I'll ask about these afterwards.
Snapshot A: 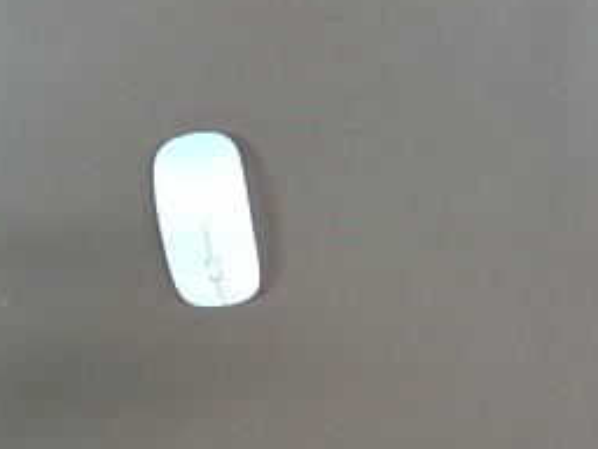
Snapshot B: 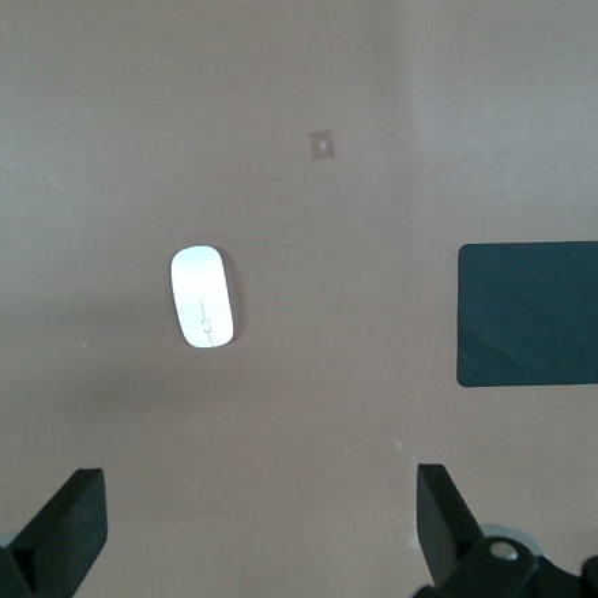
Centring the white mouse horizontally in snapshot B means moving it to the right.
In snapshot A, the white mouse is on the left.
